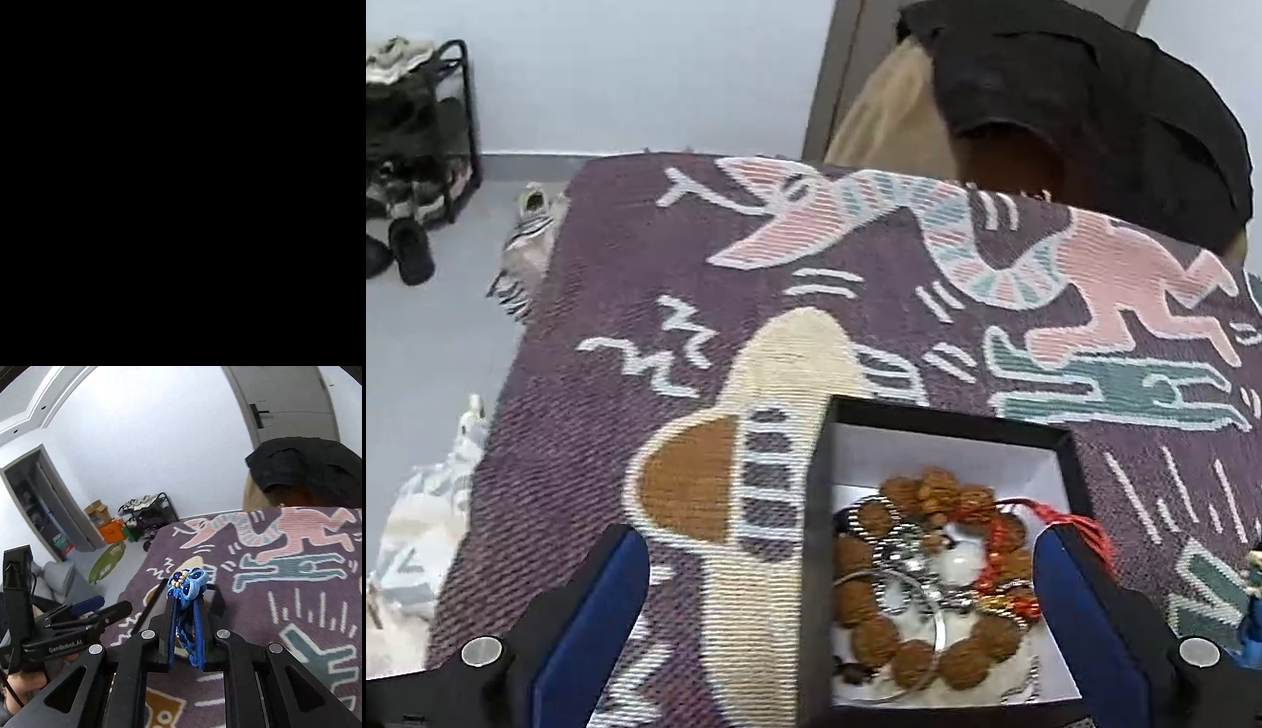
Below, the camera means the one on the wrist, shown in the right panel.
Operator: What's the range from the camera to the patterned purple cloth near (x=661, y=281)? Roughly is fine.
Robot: 0.33 m
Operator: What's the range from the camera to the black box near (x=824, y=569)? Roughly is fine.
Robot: 0.18 m
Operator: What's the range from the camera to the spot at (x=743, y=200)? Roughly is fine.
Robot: 0.38 m
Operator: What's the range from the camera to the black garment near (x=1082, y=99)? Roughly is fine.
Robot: 0.55 m
